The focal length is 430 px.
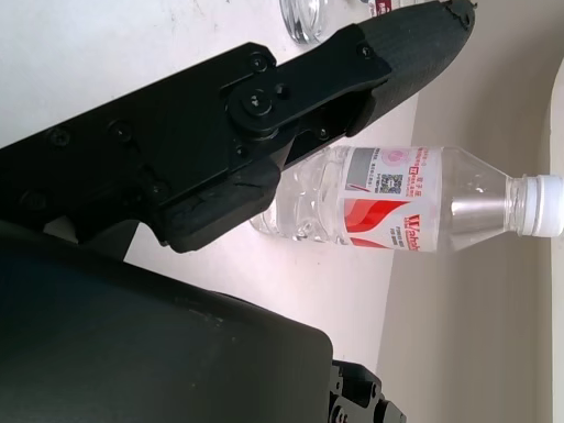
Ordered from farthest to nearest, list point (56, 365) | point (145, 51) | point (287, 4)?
point (287, 4), point (145, 51), point (56, 365)

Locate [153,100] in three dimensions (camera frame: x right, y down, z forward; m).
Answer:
(-0.023, -0.020, 0.080)

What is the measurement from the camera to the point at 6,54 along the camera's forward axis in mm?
138

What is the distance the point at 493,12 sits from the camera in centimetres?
100.9

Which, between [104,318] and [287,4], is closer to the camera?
[104,318]

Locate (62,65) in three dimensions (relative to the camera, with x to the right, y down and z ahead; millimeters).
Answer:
(-76, -51, 154)

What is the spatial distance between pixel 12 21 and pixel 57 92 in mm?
24

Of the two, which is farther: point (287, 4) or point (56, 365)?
point (287, 4)

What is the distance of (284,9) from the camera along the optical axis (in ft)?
0.972

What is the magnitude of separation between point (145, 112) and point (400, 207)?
8.02 inches

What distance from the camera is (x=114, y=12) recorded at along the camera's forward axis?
173 millimetres

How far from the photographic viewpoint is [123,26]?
17.7cm

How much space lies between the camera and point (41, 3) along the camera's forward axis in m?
0.147

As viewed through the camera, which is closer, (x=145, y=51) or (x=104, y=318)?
(x=104, y=318)

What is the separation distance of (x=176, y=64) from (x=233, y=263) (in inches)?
4.78

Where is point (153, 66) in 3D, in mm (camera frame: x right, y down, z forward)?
(-56, -63, 193)

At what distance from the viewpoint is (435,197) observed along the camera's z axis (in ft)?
0.823

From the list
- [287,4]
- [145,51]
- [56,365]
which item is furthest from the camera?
[287,4]

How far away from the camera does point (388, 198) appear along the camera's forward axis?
26.1cm

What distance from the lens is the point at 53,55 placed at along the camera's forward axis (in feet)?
0.496

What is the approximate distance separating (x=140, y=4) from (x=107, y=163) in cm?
13.7
